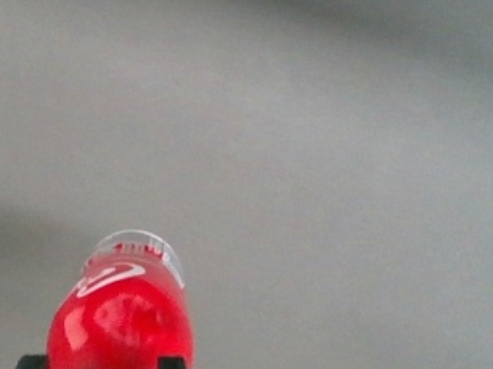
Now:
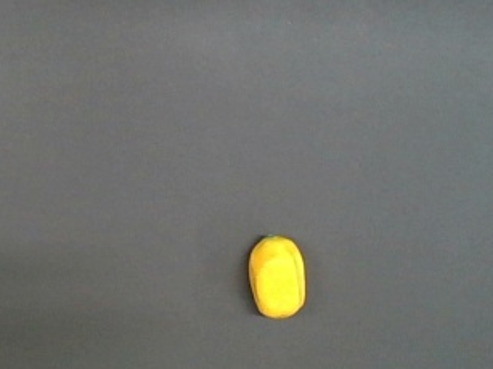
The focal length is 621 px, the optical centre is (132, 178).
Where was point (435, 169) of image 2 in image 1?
[308, 241]
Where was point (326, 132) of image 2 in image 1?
[220, 182]
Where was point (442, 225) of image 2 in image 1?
[300, 292]
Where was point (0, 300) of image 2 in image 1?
out of view
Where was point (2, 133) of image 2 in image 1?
out of view
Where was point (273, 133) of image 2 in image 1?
[173, 170]
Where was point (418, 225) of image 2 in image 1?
[279, 286]
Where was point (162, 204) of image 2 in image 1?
[55, 206]
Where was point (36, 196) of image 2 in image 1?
out of view
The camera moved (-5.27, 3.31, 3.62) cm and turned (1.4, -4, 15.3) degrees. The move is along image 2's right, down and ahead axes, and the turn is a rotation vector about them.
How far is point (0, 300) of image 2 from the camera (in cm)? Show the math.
Match in image 1: out of view, so can't triangulate
Depth by eye ≈ 62.7 cm
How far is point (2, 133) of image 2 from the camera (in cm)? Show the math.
Match in image 1: out of view, so can't triangulate
Depth by eye ≈ 60.3 cm
